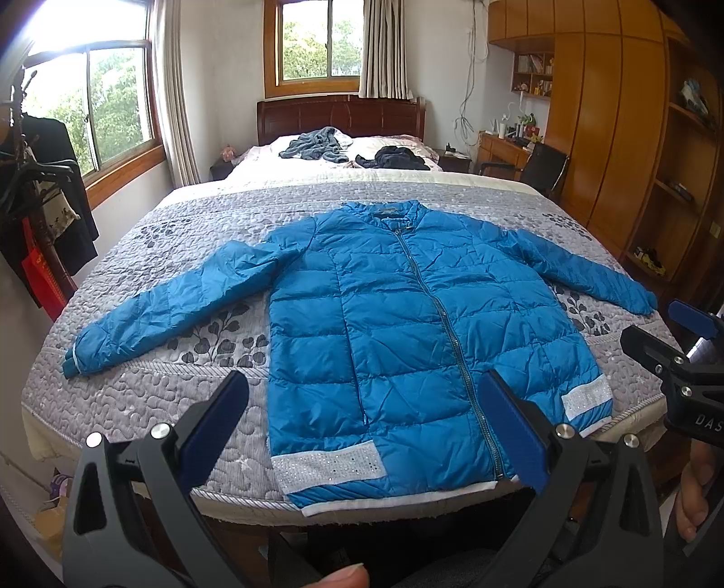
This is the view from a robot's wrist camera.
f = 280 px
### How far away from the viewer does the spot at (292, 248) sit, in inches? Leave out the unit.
18.8

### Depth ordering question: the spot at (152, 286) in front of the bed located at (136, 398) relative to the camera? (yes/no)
no

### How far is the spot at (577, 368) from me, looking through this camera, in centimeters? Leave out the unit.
29.5

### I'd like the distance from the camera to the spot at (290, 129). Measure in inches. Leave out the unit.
105.3

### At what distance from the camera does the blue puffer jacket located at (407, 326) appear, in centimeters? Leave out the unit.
34.8

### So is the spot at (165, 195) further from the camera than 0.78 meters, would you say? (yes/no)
yes

